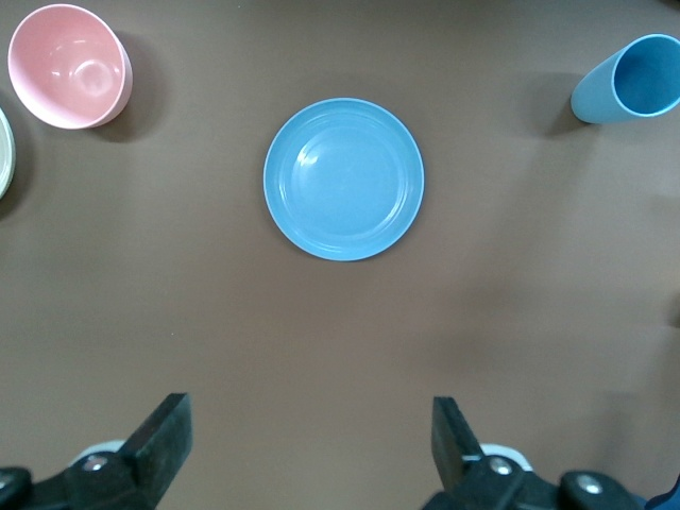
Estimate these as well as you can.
| fingers to the blue plate near (343,165) forward along the gripper's pointing direction | 381mm |
| required lateral move for the blue plate near (343,165) | right |
| the blue plate near (343,165) height off gripper centerline, wrist view | 134mm up |
